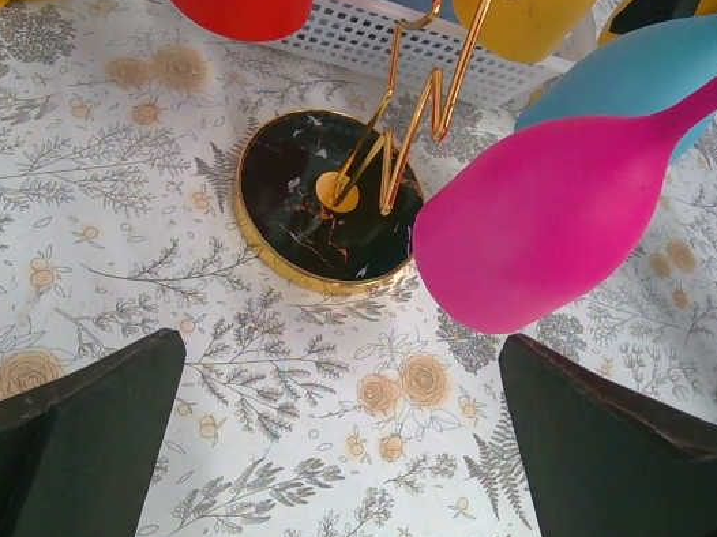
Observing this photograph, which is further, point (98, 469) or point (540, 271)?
point (540, 271)

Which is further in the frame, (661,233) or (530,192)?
(661,233)

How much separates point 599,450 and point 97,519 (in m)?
0.094

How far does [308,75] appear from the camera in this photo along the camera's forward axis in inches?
18.59

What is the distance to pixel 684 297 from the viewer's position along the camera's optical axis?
55.0cm

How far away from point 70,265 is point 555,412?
31.9cm

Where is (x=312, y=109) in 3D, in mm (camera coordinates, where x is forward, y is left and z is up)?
(459, 40, 137)

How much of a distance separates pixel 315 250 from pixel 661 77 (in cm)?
23.2

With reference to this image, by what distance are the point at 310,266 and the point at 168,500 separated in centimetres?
17.4

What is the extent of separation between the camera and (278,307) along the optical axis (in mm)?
377

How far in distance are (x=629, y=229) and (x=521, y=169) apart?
1.81 inches

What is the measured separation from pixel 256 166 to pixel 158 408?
28.2 centimetres

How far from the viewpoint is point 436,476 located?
37.3 centimetres

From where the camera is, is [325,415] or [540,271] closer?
[540,271]

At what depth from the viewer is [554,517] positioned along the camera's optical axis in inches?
4.39

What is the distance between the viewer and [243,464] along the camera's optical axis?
1.078 feet

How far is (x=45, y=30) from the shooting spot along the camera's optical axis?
391 mm

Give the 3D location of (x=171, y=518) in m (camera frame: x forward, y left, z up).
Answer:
(0.302, 0.109, -0.146)

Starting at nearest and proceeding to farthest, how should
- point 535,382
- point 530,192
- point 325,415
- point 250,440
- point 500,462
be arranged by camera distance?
point 535,382 → point 530,192 → point 250,440 → point 325,415 → point 500,462

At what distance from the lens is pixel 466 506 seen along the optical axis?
1.224ft

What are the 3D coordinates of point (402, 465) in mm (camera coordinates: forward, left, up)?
(367, -31, -137)

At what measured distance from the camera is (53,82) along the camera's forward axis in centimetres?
37.8

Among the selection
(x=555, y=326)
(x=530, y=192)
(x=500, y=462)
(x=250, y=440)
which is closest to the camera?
(x=530, y=192)
